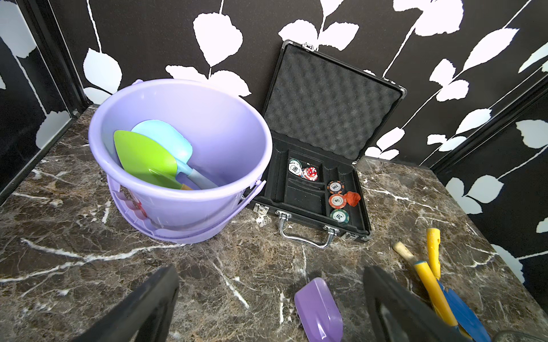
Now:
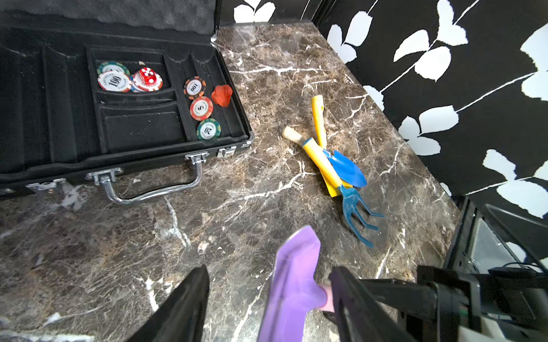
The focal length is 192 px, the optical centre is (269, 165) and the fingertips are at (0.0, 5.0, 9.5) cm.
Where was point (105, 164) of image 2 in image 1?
[285, 209]
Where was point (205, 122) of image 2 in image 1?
[338, 210]
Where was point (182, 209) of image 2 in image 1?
[310, 260]
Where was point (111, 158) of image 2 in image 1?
[290, 207]
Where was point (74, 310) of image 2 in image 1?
[245, 281]
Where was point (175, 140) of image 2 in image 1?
[318, 213]
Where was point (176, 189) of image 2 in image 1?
[311, 244]
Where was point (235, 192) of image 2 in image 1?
[347, 271]
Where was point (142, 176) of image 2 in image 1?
[293, 226]
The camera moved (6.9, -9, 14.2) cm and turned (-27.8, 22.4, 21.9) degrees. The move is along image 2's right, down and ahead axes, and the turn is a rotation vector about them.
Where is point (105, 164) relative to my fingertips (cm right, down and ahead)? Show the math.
In image 1: (285, 209)
Lens distortion: small
Without the rotation = (285, 209) rotated by (27.8, -22.4, -21.9) degrees = (206, 121)
Shift in x = 206 - 105 = 101 px
Pixels from centre = 206 - 269 = -63 px
Depth = (focal length · move right - pixels from centre · move ahead) / shift = (192 · 6.9 - (-63) · 14.2) / 101 = (1324.8 - (-894.6)) / 101 = 2219.4 / 101 = 22.0 cm
Right of the camera = (x - centre x) · depth / focal length = (105 - 269) · 22.0 / 192 = -18.8 cm
Down from the camera = (y - centre y) · depth / focal length = (164 - 165) · 22.0 / 192 = -0.1 cm
Offset = (right, down, depth) - fingertips = (-18.8, -0.1, 22.0) - (0.0, 5.0, 9.5) = (-18.8, -5.1, 12.5) cm
Would the fingertips close on that exact spot? no
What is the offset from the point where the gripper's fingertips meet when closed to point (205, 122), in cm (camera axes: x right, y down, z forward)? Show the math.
In image 1: (338, 210)
Lens distortion: small
Without the rotation = (338, 210) rotated by (27.8, -22.4, -21.9) degrees = (255, 102)
Shift in x = 255 - 205 = 50 px
Pixels from centre = 255 - 269 = -14 px
Depth = (focal length · move right - pixels from centre · move ahead) / shift = (192 · 6.9 - (-14) · 14.2) / 50 = (1324.8 - (-198.8)) / 50 = 1523.6 / 50 = 30.5 cm
Right of the camera ≈ -10.1 cm
Down from the camera ≈ -6.4 cm
Offset = (right, down, depth) - fingertips = (-10.1, -6.4, 30.5) - (0.0, 5.0, 9.5) = (-10.1, -11.4, 21.0) cm
Would the fingertips close on that exact spot? no
